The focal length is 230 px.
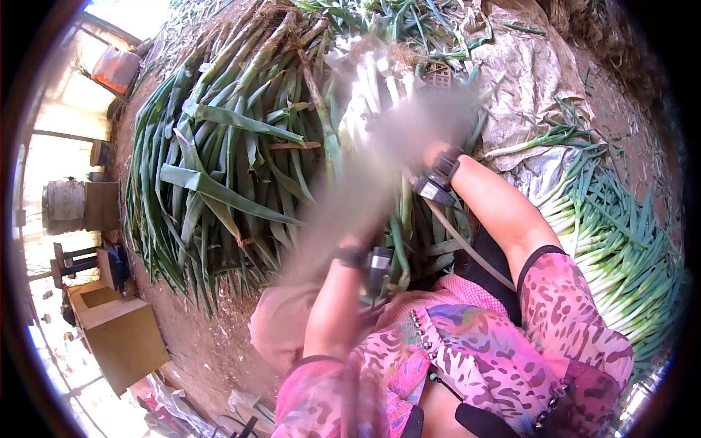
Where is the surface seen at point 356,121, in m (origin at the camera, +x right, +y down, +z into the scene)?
(0.003, -0.245, 0.519)

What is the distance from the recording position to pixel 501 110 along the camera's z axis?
0.736 metres

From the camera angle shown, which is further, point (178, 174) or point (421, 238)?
point (421, 238)

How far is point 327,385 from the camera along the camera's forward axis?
0.206 meters

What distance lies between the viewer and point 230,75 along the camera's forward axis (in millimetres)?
428

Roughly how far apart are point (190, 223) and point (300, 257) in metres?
0.309

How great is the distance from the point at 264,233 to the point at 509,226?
53.9 centimetres

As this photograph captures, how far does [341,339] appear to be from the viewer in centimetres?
32.3

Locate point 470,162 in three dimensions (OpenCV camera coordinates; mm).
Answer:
(169, -85, 292)

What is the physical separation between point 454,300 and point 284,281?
0.478 m

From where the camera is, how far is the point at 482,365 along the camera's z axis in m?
0.171

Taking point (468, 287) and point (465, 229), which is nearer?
point (468, 287)

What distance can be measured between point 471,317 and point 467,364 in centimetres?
8.1

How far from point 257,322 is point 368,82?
0.641 m

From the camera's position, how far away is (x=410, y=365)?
20.6 centimetres

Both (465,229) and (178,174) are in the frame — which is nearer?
(178,174)

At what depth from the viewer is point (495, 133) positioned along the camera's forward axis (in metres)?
0.751

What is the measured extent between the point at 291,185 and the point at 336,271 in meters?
0.264

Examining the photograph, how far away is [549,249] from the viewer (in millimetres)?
196

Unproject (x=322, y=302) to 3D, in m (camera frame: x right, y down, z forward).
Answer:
(-0.052, 0.131, 0.342)

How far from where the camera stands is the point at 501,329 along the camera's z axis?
190 millimetres
